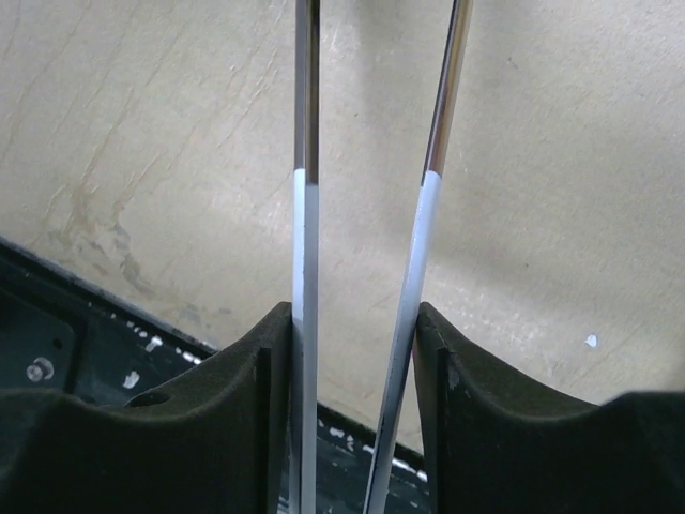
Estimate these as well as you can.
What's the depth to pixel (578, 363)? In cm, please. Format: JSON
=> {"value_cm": 20.6}
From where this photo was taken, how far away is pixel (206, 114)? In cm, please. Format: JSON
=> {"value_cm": 21.3}
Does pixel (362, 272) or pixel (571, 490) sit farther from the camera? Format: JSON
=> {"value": "pixel (362, 272)"}
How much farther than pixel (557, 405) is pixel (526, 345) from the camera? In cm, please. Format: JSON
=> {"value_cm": 14.1}
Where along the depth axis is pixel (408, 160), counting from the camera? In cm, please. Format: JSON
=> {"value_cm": 19.8}
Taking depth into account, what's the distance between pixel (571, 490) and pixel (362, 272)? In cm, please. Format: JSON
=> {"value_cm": 17.4}
